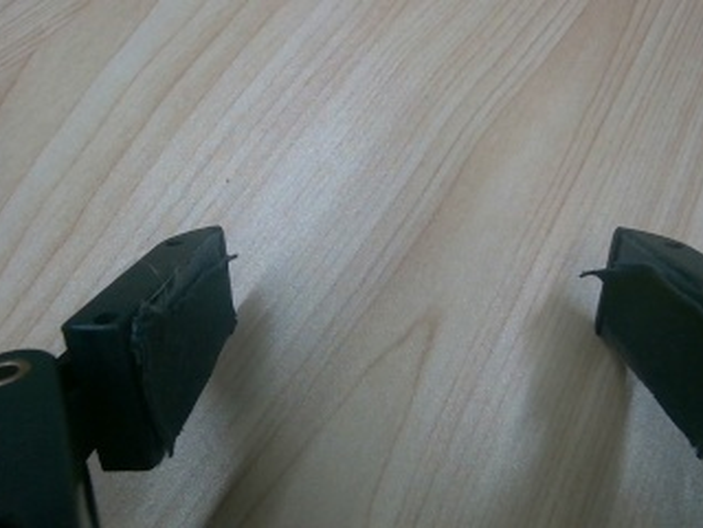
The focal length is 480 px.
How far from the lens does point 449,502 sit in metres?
0.088

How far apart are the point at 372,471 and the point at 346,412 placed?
1.2 cm

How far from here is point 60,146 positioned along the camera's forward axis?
0.127 meters

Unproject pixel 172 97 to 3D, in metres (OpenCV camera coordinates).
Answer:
(-0.048, -0.045, 0.132)

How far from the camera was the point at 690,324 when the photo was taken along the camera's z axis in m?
0.063

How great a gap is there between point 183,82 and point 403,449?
0.364ft

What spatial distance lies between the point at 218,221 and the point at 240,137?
2.5 centimetres

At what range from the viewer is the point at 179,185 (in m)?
0.120

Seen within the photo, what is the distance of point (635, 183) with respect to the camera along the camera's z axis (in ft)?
0.373

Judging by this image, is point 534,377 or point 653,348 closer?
point 653,348

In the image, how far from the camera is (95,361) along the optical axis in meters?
0.064

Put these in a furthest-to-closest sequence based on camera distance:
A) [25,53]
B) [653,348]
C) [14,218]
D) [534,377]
[25,53] → [14,218] → [534,377] → [653,348]

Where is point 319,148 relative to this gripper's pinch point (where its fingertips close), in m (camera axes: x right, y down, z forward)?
(-0.025, -0.031, 0.012)

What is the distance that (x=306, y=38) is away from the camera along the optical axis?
139 millimetres

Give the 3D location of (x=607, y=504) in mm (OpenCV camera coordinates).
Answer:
(48, 45, 86)

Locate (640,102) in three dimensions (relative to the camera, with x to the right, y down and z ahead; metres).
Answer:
(0.078, -0.044, 0.124)

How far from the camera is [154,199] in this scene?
4.66 inches

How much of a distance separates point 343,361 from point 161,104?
86 mm

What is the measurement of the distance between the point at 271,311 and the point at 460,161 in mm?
59

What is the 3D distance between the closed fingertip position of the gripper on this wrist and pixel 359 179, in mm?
28

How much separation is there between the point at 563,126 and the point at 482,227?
3.9cm

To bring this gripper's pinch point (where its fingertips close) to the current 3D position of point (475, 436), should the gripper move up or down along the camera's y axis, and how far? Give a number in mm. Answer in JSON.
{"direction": "down", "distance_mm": 32}

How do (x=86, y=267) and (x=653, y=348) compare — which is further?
(x=86, y=267)

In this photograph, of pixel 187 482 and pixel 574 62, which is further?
pixel 574 62

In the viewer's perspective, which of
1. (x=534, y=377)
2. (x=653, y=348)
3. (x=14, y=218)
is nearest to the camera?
(x=653, y=348)

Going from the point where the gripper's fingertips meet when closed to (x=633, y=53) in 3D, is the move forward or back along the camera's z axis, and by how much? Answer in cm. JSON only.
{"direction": "forward", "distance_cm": 2.1}

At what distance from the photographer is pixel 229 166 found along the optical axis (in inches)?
4.77
